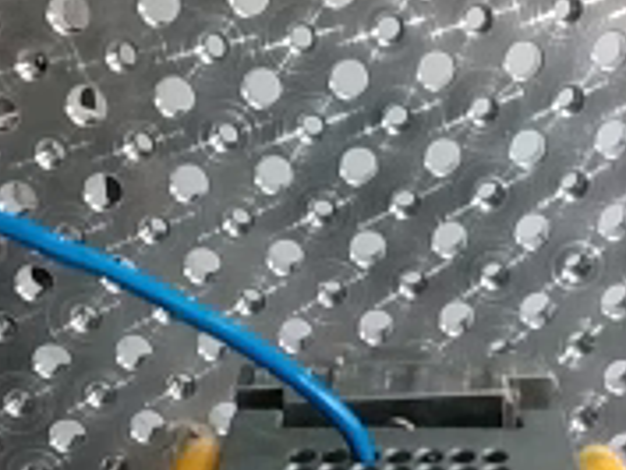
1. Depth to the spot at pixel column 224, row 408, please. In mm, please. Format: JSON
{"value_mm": 267}
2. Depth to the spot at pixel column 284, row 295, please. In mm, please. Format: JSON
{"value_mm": 259}
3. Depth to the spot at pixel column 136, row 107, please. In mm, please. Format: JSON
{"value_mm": 250}
